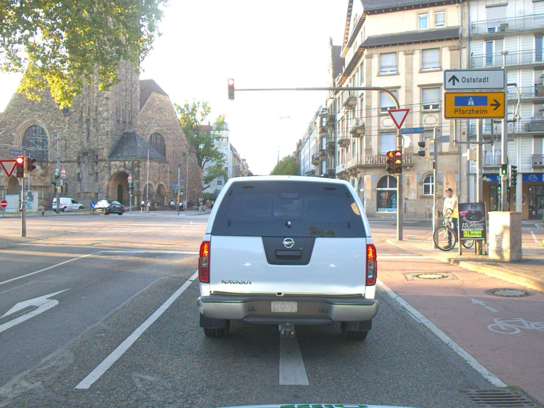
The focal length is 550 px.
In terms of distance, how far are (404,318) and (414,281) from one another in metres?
3.01

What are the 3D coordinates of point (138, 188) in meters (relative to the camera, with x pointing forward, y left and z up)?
(75.62, 18.18, 1.95)

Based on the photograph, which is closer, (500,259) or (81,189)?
(500,259)

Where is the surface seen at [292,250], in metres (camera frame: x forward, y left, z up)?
(5.24, -0.20, -0.42)

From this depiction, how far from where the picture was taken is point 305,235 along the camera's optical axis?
17.3 ft

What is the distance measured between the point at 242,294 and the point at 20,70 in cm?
2539

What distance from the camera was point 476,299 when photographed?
322 inches

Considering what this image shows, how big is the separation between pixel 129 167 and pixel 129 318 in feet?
235

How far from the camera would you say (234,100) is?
22.4m

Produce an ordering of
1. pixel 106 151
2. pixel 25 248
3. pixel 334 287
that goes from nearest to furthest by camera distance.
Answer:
pixel 334 287, pixel 25 248, pixel 106 151

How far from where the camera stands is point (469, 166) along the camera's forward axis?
4799 centimetres

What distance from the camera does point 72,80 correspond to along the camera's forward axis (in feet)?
85.7

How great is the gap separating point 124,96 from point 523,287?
7804cm

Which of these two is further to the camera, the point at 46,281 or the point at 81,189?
the point at 81,189

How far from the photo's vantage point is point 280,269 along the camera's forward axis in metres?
5.20

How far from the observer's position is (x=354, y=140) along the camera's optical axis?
193ft

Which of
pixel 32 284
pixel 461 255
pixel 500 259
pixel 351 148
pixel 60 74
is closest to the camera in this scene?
pixel 32 284

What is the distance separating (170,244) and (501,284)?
11245mm

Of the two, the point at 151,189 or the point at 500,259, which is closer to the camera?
the point at 500,259

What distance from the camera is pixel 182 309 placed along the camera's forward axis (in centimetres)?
763

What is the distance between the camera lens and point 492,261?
36.3 feet

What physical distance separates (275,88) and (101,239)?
8.75m

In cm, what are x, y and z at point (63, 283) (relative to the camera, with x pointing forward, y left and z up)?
(1022, 381, -138)
